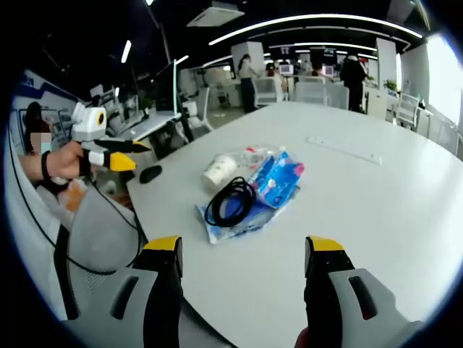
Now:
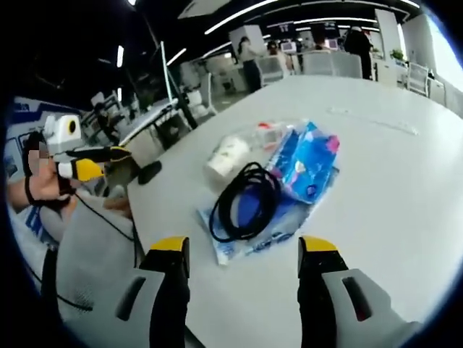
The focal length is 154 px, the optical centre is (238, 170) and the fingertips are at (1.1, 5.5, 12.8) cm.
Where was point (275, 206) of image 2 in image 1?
[251, 206]
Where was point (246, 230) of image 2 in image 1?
[230, 221]
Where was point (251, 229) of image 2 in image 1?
[233, 220]
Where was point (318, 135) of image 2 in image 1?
[289, 162]
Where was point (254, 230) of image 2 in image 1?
[235, 221]
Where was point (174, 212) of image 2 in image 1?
[174, 207]
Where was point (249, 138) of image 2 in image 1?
[238, 158]
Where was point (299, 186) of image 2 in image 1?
[269, 196]
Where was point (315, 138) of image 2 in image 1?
[286, 164]
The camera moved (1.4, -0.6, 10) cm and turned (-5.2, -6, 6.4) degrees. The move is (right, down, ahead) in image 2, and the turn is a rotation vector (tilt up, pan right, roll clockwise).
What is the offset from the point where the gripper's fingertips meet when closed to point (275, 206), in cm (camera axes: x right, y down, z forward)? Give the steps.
In image 1: (251, 206)
Lens distortion: too large to triangulate
Depth: about 16.8 cm
Right of the camera: about 4.2 cm
Down from the camera: about 4.1 cm
From the fingertips = (right, down, depth) - fingertips = (4.2, 4.1, 16.8) - (1.1, 5.5, 12.8) = (3.1, -1.4, 4.0) cm
Is that point where the fingertips would close? no
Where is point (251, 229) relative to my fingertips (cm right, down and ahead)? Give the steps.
In image 1: (233, 220)
Lens distortion: small
Corrected for the turn = (233, 220) rotated by (5.2, 6, -6.4) degrees = (254, 204)
Shift in y = 204 - 229 = -25 px
Pixels from centre = 204 - 170 = 34 px
Depth = (focal length * move down - pixels from centre * move ahead) / shift = (154 * (-0.6) - 34 * 10) / (-25) = (-92.4 - 340) / (-25) = -432.4 / (-25) = 17.3 cm
Right of the camera: about 1.6 cm
Down from the camera: about 7.1 cm
From the fingertips = (right, down, depth) - fingertips = (1.6, 7.1, 17.3) - (1.1, 5.5, 12.8) = (0.5, 1.6, 4.5) cm
Is that point where the fingertips would close? no
